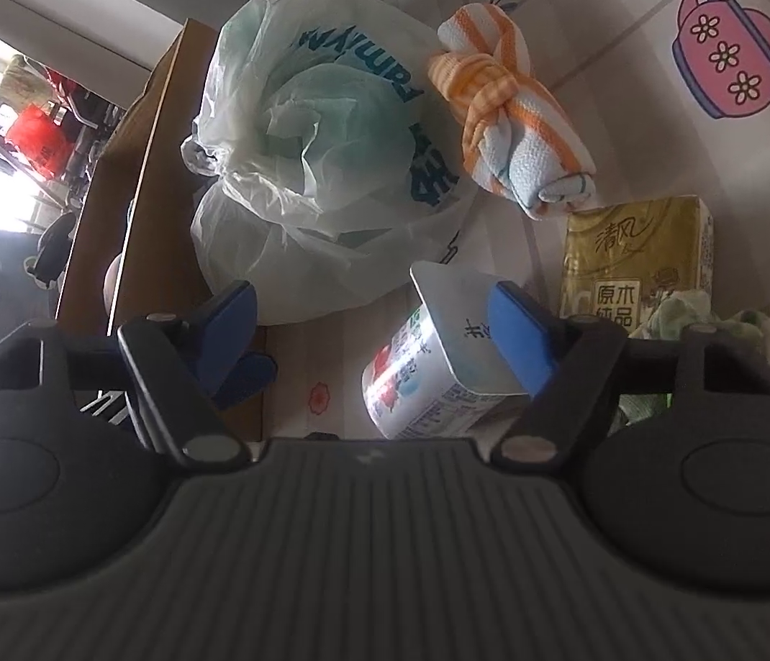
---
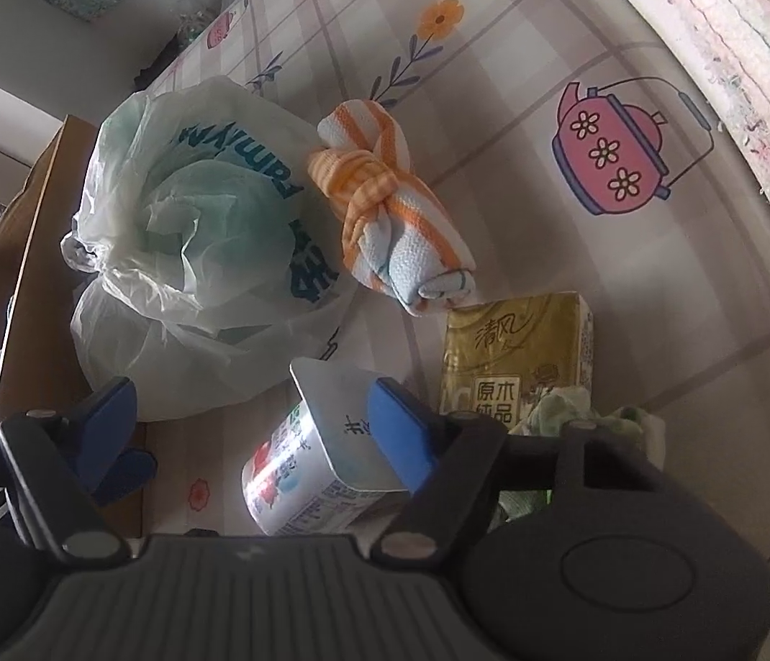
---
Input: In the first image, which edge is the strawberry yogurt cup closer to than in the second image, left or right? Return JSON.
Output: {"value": "right"}
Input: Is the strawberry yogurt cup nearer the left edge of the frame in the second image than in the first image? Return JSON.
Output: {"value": "yes"}
